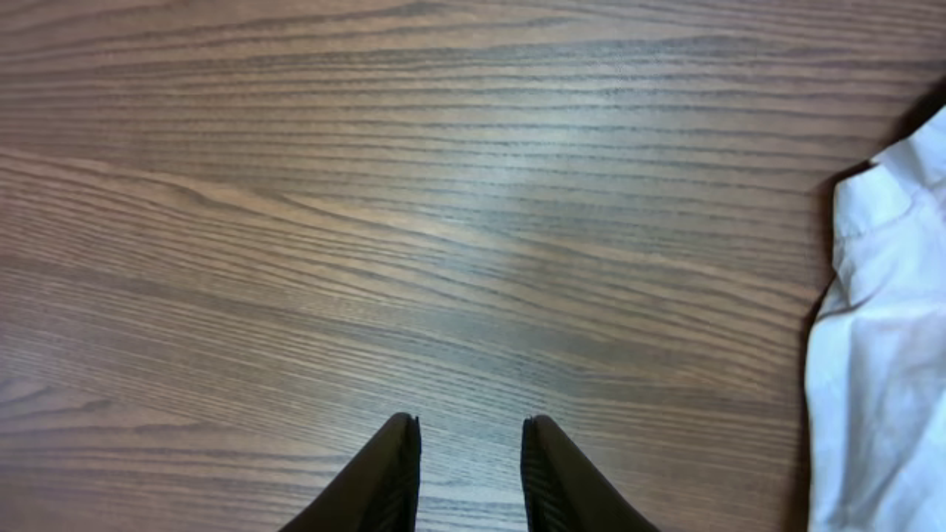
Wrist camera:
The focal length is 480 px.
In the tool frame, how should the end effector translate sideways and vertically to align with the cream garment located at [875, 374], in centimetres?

20.4 cm to the right; 7.9 cm down

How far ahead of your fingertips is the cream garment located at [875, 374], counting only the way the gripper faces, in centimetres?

About 12.4 cm

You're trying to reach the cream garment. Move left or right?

Right

